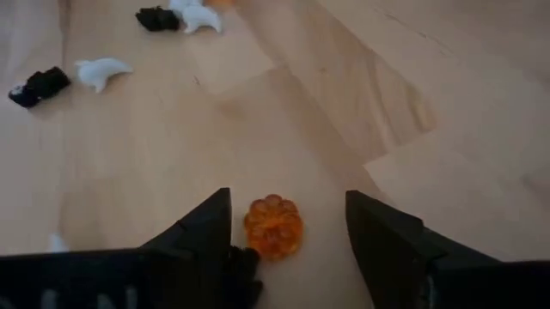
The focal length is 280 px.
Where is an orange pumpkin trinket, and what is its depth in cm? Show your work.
Pixel: (274, 227)
Endpoints: (269, 195), (279, 260)
Apparent size = √((279 - 269)² + (260 - 195)²) = 66 px
True size ≈ 2.5 cm
Depth = focal length × true size / apparent size = 280 × 2.5 / 66 = 10.6 cm
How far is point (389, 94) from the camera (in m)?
0.139
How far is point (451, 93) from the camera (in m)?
0.133
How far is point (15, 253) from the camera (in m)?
0.131
